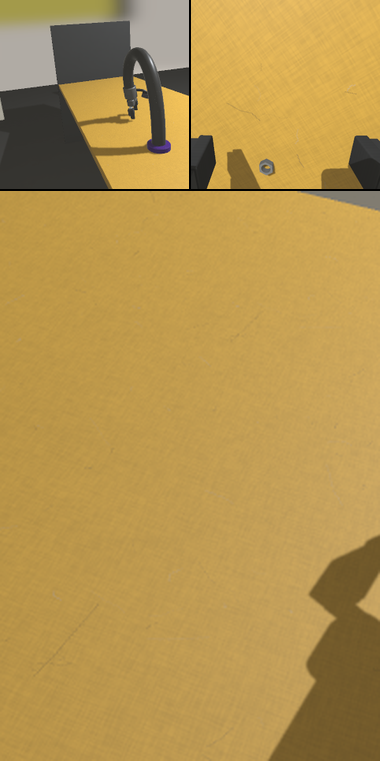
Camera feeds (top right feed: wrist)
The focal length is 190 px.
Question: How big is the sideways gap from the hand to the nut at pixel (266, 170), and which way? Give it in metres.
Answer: Roughly 0.010 metres to the left for the nut at pixel (266, 170).

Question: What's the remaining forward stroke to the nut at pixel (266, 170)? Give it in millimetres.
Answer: Still 17 millimetres.

